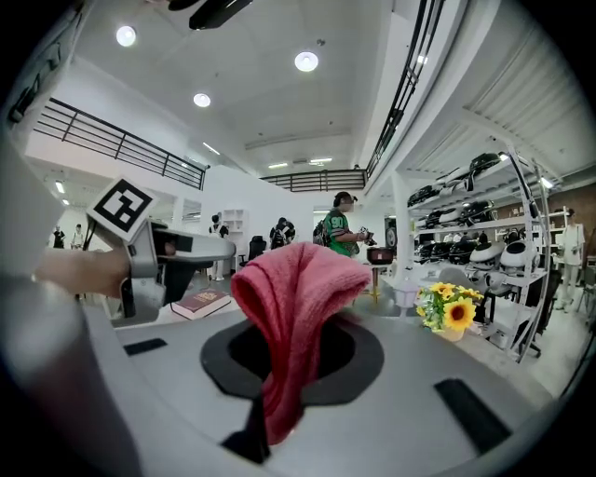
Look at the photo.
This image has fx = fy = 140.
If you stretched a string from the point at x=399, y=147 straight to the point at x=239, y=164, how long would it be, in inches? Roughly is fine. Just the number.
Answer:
288
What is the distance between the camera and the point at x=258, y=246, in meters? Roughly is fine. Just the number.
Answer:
3.69
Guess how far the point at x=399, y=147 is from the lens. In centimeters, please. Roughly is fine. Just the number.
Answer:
188
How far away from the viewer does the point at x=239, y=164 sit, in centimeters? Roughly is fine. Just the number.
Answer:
685
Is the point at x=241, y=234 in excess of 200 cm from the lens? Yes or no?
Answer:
Yes
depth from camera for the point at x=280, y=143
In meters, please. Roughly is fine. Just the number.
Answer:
6.27
